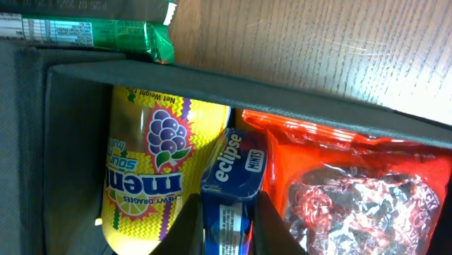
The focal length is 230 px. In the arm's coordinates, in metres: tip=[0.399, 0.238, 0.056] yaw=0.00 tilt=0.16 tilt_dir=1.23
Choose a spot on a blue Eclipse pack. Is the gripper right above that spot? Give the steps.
Blue Eclipse pack: at (233, 176)
Going straight down, the gripper lands at: (223, 210)
Offset right in the image ≈ 0.003 m
Offset up in the image ≈ 0.019 m
Image right, in the arm's axes = (cos(yaw), sin(yaw)) = (cos(0.00), sin(0.00)) = (1.000, 0.000)
Image up, in the arm's axes = (-sin(yaw), cos(yaw)) = (0.000, 1.000)
Move = offset right × image right + offset up × image up = 0.003 × (1.000, 0.000) + 0.019 × (0.000, 1.000) = (0.003, 0.019) m
New position = tip + move = (0.399, 0.238) + (0.003, 0.019) = (0.402, 0.257) m
Length of the move = √(0.003² + 0.019²) = 0.019 m
Lined up (within 0.02 m)? 0.019 < 0.02, so yes
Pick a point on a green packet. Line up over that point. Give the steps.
Green packet: at (132, 36)
Going straight down, the gripper lands at: (223, 210)
Offset right in the image ≈ -0.046 m
Offset up in the image ≈ 0.072 m
Image right, in the arm's axes = (cos(yaw), sin(yaw)) = (cos(0.00), sin(0.00)) = (1.000, 0.000)
Image up, in the arm's axes = (-sin(yaw), cos(yaw)) = (0.000, 1.000)
Move = offset right × image right + offset up × image up = -0.046 × (1.000, 0.000) + 0.072 × (0.000, 1.000) = (-0.046, 0.072) m
New position = tip + move = (0.399, 0.238) + (-0.046, 0.072) = (0.353, 0.310) m
Length of the move = √((-0.046)² + 0.072²) = 0.085 m
Lined up already (within 0.02 m)? 0.085 ≥ 0.02, so no
